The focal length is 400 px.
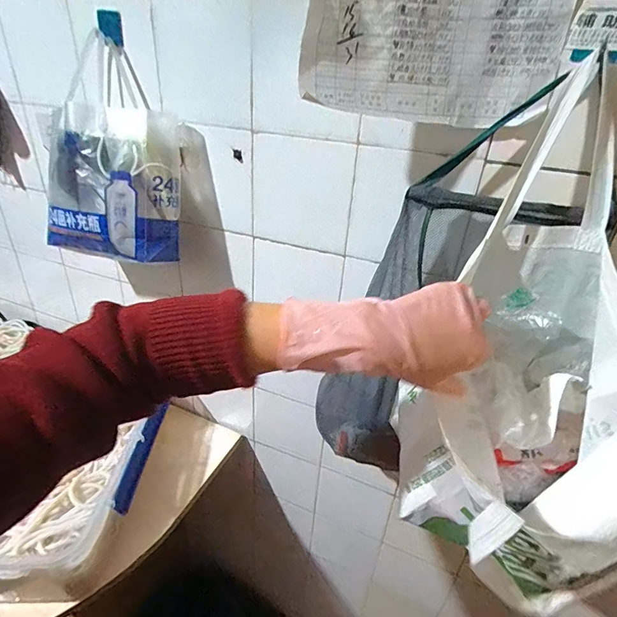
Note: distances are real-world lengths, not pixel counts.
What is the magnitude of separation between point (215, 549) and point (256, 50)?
1.197 m

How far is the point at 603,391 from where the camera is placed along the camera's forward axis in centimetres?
39.2

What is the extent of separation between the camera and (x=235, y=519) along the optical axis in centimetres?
112.2

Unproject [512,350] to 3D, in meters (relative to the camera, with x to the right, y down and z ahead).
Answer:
(0.236, 0.048, 0.458)

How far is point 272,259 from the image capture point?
64.7 cm

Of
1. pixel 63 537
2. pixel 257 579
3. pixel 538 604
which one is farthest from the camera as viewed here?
pixel 257 579

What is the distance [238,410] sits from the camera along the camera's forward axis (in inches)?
37.25

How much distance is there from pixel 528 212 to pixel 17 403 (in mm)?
487

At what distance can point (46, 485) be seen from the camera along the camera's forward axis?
0.265 m

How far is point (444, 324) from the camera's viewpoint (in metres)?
0.331

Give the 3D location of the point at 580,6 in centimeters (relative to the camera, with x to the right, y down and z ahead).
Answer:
(25.5, -28.3, 37.2)

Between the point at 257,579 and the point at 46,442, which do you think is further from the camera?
the point at 257,579

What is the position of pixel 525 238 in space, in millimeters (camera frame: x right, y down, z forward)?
(240, -77, 437)

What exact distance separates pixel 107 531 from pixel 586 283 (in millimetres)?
745

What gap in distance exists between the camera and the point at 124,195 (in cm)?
56.4

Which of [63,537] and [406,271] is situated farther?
[63,537]

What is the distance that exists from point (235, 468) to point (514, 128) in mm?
1007

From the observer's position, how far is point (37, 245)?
3.173 ft

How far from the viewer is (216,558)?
112.2 centimetres

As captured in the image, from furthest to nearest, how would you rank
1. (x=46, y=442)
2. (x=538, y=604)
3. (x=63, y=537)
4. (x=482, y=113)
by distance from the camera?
(x=63, y=537)
(x=482, y=113)
(x=538, y=604)
(x=46, y=442)

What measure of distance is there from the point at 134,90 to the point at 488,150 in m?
0.535

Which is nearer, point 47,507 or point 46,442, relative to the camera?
point 46,442

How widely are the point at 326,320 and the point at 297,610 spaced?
1.247 metres
